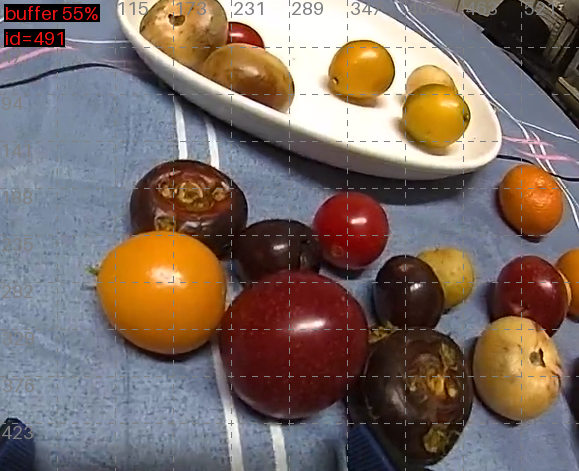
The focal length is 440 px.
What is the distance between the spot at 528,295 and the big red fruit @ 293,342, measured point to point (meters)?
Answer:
about 0.122 metres
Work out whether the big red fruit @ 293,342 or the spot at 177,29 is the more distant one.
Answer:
the spot at 177,29
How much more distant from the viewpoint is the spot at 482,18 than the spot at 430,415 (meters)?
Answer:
about 1.070 metres
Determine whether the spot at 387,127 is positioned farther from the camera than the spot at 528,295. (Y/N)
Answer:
Y
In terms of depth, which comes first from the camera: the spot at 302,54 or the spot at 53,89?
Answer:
the spot at 53,89
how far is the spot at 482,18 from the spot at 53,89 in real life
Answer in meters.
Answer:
about 1.394 metres
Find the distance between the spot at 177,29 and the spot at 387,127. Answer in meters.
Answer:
about 0.134 metres
